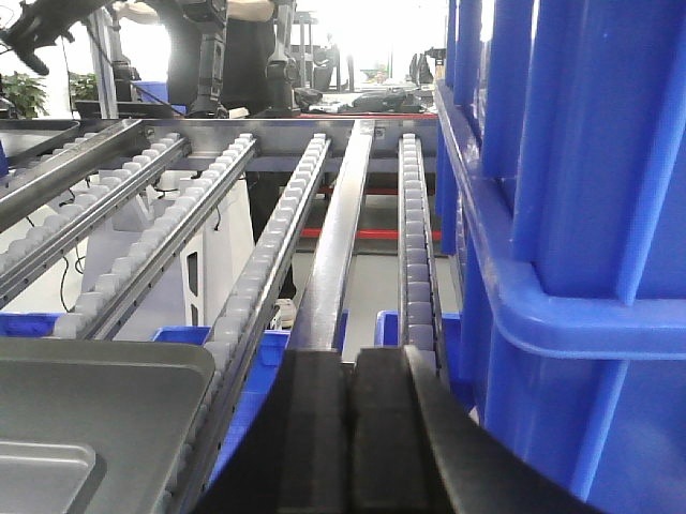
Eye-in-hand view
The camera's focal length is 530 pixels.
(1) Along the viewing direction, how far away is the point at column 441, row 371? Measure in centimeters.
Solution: Approx. 41.5 centimeters
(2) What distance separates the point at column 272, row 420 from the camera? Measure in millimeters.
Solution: Approx. 85 millimeters
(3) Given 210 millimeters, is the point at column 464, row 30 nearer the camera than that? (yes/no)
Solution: No
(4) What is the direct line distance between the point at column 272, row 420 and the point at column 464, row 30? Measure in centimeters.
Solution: Approx. 49.3 centimeters
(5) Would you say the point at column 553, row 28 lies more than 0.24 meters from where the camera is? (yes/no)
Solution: No
